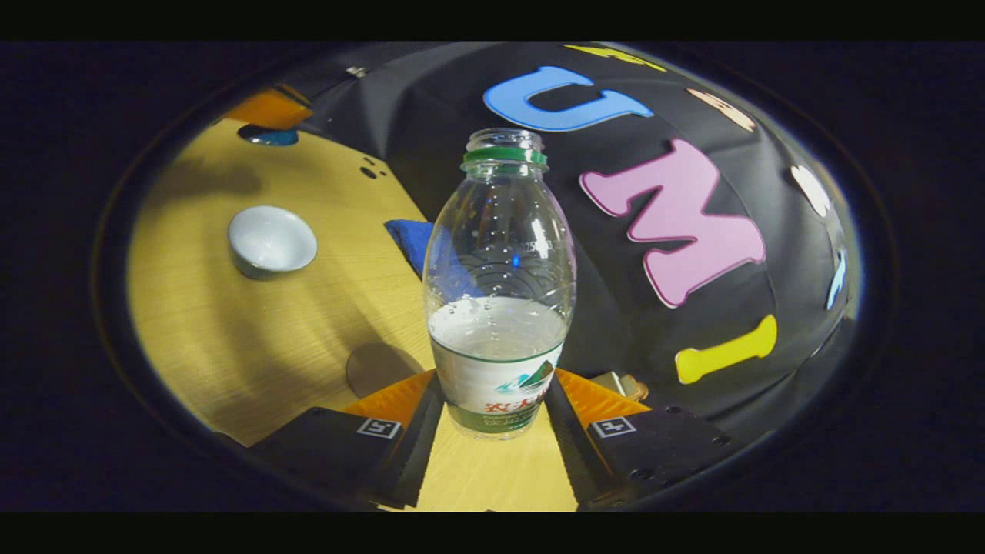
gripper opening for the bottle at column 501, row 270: 6.0 centimetres
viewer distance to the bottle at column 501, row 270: 8.5 centimetres
